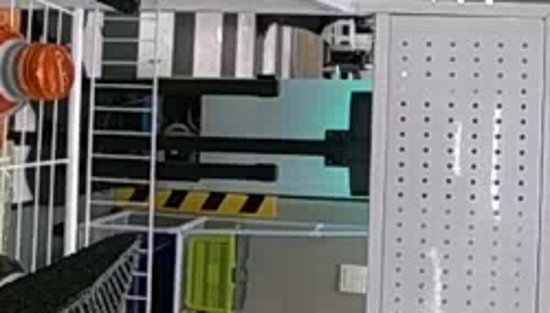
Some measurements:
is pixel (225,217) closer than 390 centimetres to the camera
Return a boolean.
True
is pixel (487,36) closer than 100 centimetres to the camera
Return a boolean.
True
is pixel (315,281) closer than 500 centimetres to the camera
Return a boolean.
True
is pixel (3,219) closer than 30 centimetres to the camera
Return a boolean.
False
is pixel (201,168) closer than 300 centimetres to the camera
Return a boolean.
True
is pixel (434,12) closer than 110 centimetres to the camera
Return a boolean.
True
